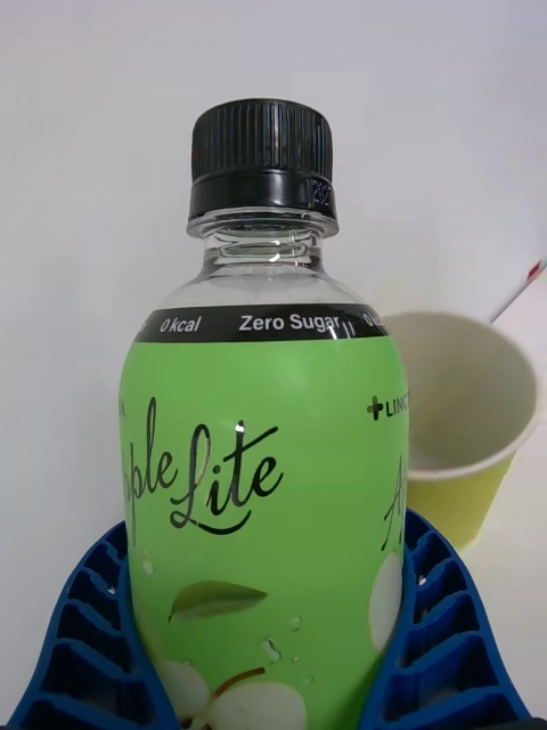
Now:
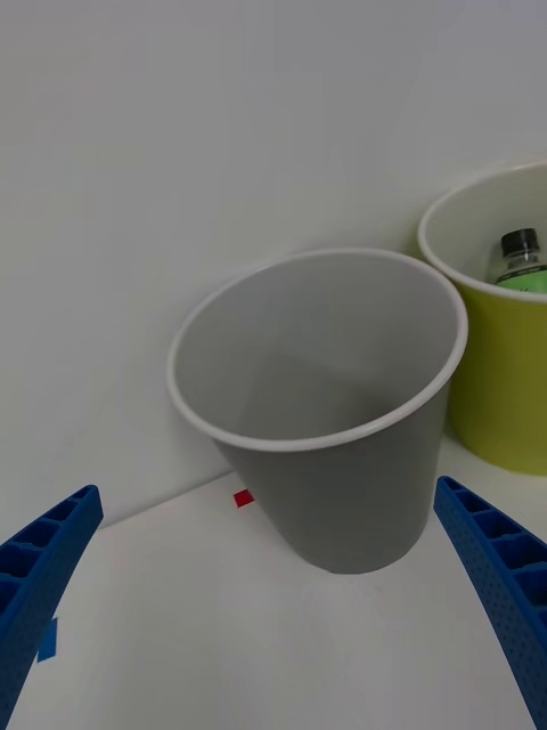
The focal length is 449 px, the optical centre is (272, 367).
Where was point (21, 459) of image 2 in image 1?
out of view
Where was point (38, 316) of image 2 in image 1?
out of view
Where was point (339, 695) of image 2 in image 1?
out of view
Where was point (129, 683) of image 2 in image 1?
out of view
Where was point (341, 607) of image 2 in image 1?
out of view
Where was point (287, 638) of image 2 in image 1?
out of view
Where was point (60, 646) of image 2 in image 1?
out of view
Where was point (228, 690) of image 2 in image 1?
out of view
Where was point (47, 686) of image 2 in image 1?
out of view
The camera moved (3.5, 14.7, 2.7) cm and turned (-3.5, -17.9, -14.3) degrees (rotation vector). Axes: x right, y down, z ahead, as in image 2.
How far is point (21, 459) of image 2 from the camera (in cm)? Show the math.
In image 1: out of view, so can't triangulate
Depth by eye ≈ 41.9 cm
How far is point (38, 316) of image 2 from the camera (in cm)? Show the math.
In image 1: out of view, so can't triangulate
Depth by eye ≈ 35.1 cm
